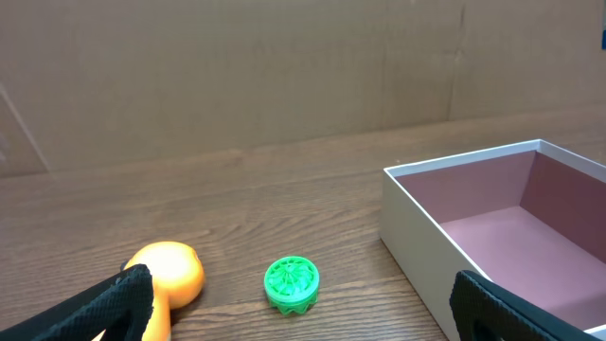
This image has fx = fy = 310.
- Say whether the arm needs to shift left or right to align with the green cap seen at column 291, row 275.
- Left for the green cap seen at column 291, row 275.
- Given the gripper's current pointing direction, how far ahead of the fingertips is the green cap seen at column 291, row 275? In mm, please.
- Around 142mm to go.
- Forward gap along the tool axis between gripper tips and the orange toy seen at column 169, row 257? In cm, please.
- 13.9cm in the pointing direction.
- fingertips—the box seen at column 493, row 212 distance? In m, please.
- 0.362m away.
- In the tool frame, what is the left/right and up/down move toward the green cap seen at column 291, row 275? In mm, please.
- To center the green cap seen at column 291, row 275 on the tool axis, the gripper moves 12mm to the left and 139mm down.
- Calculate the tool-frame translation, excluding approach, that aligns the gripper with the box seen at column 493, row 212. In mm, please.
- In the tool frame, pointing the fingers straight at the box seen at column 493, row 212 calls for a shift of 231mm to the right and 137mm down.
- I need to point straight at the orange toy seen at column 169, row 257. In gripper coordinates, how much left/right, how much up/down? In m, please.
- The gripper should go 0.120m to the left and 0.116m down.
